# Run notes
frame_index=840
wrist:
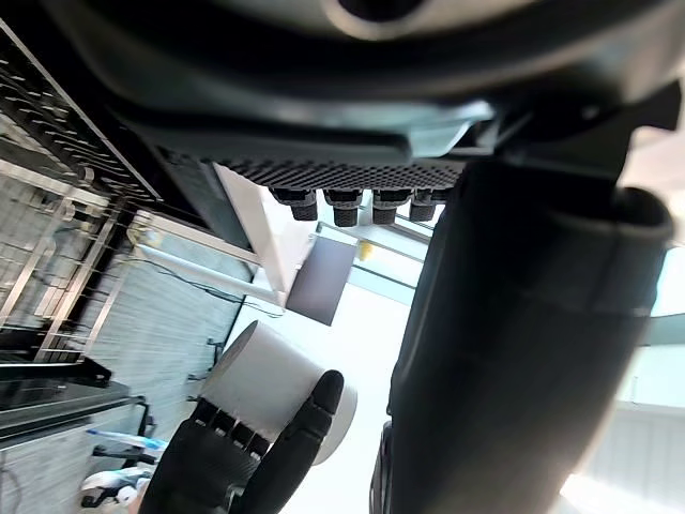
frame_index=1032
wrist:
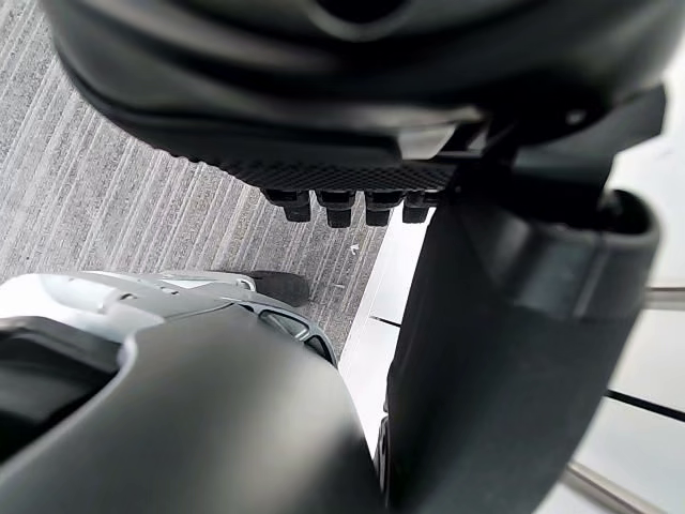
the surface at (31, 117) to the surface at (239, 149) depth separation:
417mm.
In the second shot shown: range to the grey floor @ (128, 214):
511mm.
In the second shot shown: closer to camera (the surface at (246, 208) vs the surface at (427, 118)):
The surface at (427, 118).
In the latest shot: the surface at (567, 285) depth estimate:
45mm.
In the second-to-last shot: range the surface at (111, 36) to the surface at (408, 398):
78mm.
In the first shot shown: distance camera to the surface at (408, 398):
65mm.
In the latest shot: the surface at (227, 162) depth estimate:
69mm.
